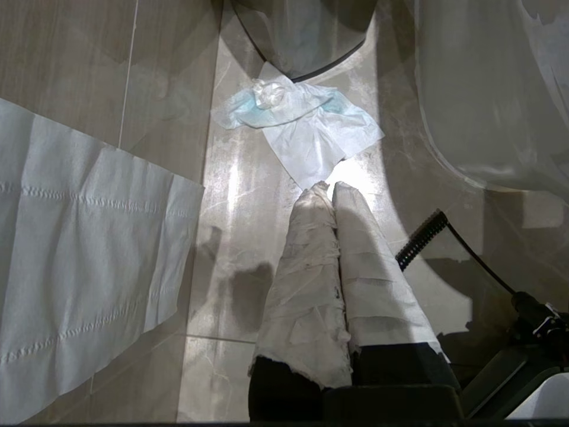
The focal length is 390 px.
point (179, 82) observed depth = 19.6 inches
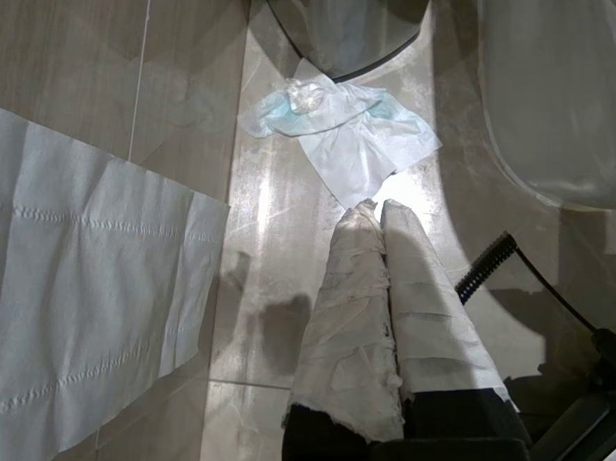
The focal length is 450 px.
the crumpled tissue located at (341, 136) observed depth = 25.0 inches
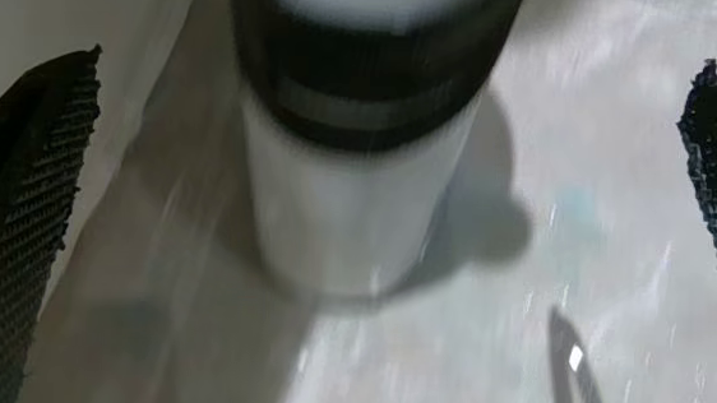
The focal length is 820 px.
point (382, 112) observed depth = 6.1 inches
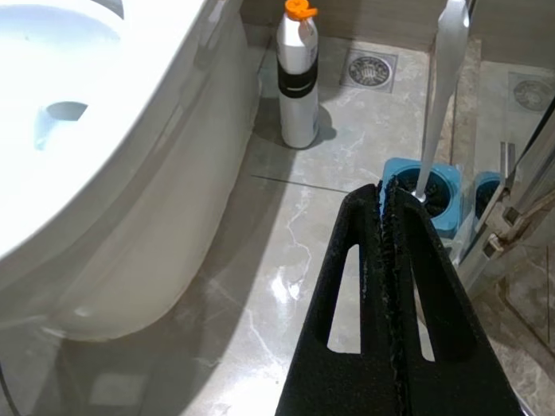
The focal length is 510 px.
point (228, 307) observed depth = 29.8 inches
